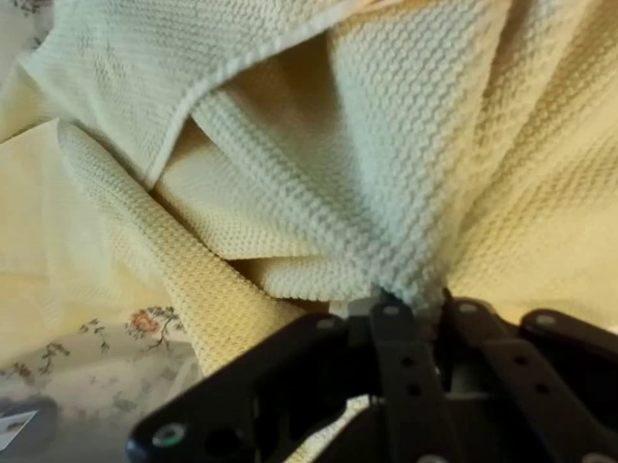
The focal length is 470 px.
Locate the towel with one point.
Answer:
[407, 160]

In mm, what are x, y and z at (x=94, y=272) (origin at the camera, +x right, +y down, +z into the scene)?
(-234, 46, 522)

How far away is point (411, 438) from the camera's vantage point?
74 mm

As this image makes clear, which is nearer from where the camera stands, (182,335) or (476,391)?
(476,391)

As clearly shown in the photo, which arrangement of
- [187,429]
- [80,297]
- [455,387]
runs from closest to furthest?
1. [187,429]
2. [455,387]
3. [80,297]

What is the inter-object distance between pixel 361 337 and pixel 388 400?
0.04m

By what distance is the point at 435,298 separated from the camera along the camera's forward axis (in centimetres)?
13.6

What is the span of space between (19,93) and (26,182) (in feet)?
0.32

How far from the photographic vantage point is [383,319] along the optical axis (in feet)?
0.41

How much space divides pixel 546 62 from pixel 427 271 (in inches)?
2.88

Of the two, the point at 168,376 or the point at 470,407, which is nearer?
the point at 470,407

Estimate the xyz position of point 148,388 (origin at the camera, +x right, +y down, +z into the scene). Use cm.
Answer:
(-20.9, 20.5, 62.0)

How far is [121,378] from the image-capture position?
612mm

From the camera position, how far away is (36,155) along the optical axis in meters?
0.47

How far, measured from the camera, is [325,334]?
0.379ft

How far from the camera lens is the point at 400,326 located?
4.66 inches

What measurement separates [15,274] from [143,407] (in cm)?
23.3

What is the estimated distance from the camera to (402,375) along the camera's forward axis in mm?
93
